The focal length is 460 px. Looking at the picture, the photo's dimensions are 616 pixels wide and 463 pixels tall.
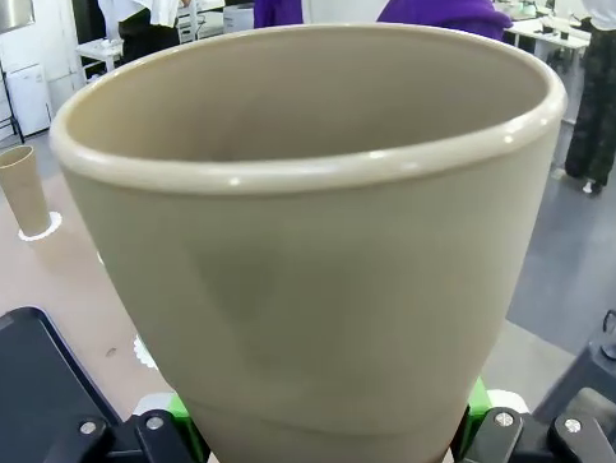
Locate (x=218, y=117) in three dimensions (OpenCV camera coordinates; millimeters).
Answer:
(-22, -28, 111)

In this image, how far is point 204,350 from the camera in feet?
0.214

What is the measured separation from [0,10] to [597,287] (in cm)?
447.9

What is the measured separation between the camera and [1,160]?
71.4 centimetres

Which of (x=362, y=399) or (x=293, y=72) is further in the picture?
(x=293, y=72)

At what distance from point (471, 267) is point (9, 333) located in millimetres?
704

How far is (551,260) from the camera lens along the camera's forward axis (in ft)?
6.511

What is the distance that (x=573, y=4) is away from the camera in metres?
3.758

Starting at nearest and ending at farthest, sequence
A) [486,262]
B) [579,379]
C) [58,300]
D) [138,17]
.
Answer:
[486,262]
[58,300]
[579,379]
[138,17]

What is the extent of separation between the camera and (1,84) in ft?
10.449

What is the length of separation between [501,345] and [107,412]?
1498mm

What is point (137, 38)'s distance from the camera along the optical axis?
6.723 ft

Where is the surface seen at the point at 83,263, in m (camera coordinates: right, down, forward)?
(-0.374, 0.054, 0.710)

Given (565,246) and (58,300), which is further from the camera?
(565,246)

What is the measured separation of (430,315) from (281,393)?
0.026 meters

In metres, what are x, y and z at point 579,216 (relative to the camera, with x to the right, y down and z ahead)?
(1.505, -0.082, 2.266)

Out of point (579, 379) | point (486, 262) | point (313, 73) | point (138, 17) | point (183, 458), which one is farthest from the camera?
point (138, 17)

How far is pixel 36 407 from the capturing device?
1.565 feet

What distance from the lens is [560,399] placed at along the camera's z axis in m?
1.163

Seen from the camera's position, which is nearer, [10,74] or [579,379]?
[579,379]

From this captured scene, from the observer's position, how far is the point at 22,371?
520 millimetres

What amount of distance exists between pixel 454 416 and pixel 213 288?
59 millimetres

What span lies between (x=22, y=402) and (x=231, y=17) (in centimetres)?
279.7
